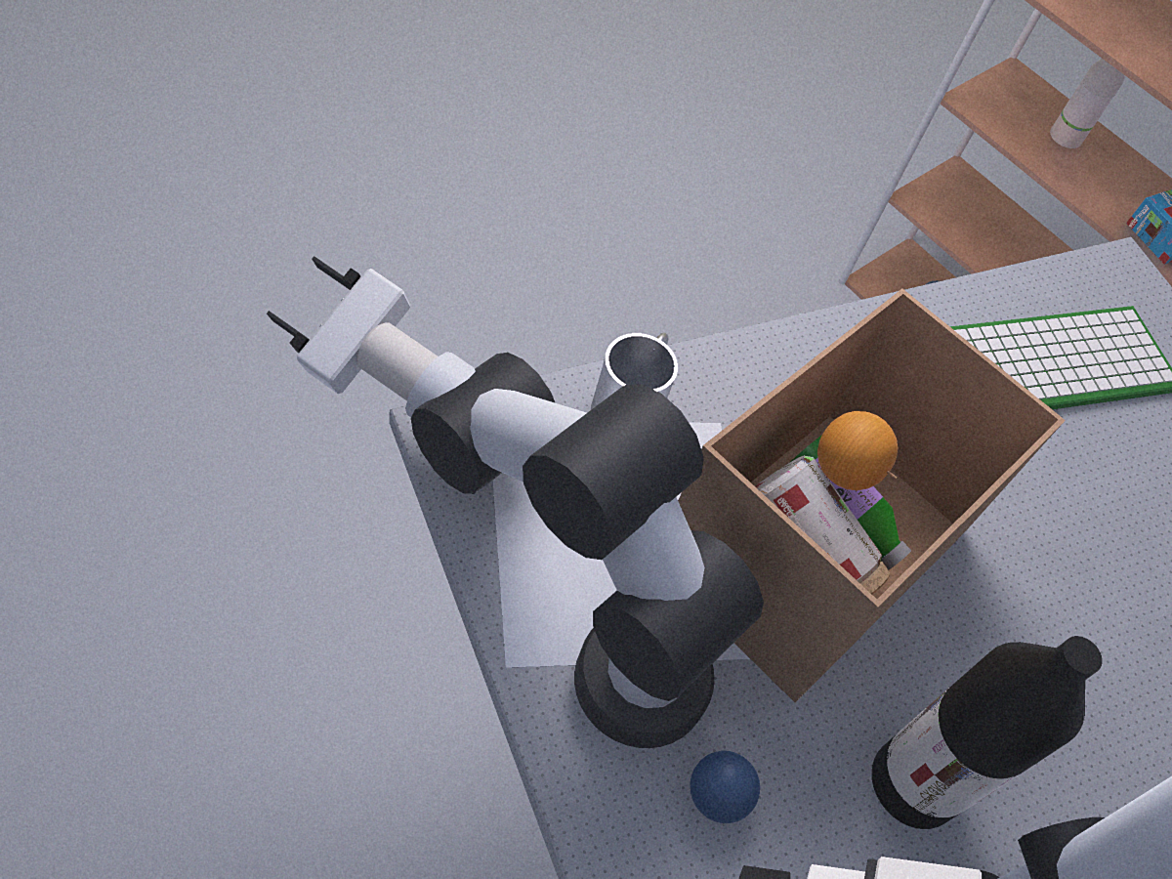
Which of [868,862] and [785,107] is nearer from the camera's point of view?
[868,862]

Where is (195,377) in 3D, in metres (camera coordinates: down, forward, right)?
(-0.113, 2.125, -0.708)

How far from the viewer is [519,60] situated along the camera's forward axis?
2746 millimetres

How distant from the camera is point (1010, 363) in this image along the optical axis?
1410mm

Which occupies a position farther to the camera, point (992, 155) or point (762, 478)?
point (992, 155)

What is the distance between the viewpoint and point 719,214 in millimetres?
2574

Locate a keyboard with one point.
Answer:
[1076, 355]

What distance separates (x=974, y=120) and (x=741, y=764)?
4.782 ft

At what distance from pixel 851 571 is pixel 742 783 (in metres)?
0.217

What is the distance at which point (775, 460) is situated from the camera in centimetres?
128.7

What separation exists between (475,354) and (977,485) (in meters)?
1.223

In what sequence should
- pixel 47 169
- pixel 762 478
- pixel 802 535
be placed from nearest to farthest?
pixel 802 535 < pixel 762 478 < pixel 47 169

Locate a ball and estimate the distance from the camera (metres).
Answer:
(725, 786), 1.021 metres

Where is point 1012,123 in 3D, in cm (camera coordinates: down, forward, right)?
(-56.5, 209.4, 76.2)

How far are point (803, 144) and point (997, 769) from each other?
204.8 cm

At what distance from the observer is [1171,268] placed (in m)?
1.952

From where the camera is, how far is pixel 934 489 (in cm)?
127.7

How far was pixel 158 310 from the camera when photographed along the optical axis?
7.193 feet

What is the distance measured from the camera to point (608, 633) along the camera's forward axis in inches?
38.74
